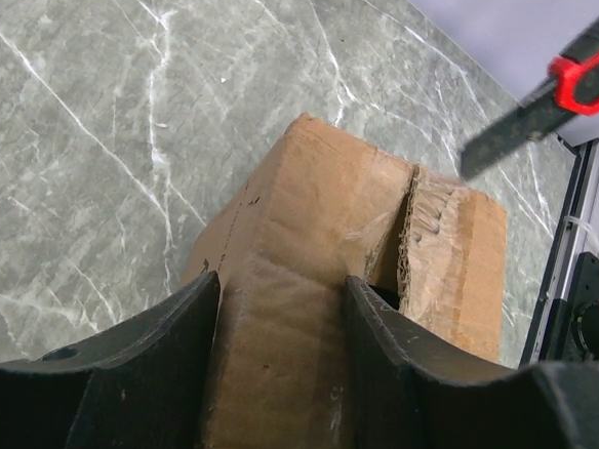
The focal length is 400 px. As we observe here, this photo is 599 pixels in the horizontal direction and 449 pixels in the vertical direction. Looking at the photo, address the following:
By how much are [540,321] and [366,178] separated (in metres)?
0.434

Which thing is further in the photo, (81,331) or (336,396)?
(81,331)

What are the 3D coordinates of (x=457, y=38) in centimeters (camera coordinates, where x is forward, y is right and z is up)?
(52.5, 20.5, 24.1)

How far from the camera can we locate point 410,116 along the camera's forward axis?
465 millimetres

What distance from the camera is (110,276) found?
303 mm

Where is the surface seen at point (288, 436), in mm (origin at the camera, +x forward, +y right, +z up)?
(119, -3, -64)

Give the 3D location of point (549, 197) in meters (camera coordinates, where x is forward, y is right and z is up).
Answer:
(0.531, 0.330, 0.036)

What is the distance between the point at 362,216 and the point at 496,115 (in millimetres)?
463

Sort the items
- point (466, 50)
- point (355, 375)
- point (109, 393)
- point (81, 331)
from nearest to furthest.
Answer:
point (109, 393) < point (355, 375) < point (81, 331) < point (466, 50)

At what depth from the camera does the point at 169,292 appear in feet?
1.041

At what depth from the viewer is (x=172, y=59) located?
0.366 meters

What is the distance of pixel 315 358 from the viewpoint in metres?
0.131

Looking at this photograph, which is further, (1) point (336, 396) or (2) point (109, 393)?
(1) point (336, 396)

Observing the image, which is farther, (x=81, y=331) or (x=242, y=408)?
(x=81, y=331)

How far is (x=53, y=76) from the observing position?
1.055ft

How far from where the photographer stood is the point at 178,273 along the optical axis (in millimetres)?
324

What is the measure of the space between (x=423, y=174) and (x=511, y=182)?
1.322ft

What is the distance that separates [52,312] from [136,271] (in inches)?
2.50

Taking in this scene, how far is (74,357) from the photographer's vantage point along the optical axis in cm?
7.1

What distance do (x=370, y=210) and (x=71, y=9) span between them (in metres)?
0.339

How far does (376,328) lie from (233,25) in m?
0.388

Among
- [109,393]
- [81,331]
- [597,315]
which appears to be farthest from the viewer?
[597,315]

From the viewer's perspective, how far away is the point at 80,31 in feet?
1.112
